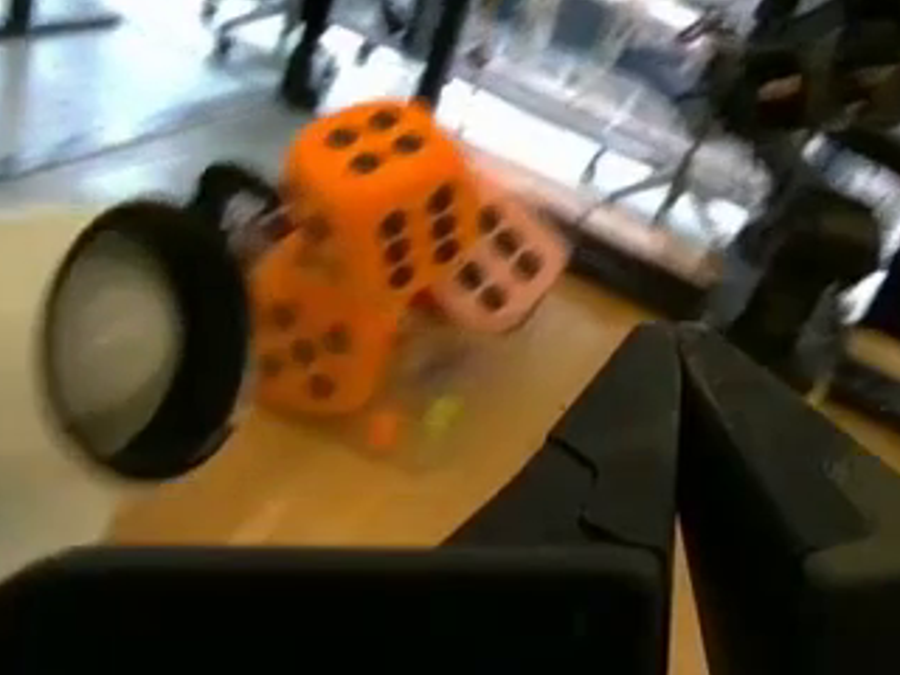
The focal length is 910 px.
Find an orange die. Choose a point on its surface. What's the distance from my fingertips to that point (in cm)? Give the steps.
Where the fingertips would meet: pixel (657, 366), depth ≈ 11.0 cm
Orange die: pixel (381, 195), depth ≈ 51.3 cm
Forward = object depth - fingertip depth = 51.3 - 11.0 = 40.3 cm
Right of the fingertips ≈ -11.8 cm
Down from the fingertips ≈ -2.6 cm
Straight-line distance = sqrt(forward^2 + right^2 + down^2) = sqrt(40.3^2 + (-11.8)^2 + (-2.6)^2) = 42.1 cm
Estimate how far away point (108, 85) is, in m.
2.898
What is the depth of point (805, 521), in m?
0.062
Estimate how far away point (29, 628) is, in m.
0.037
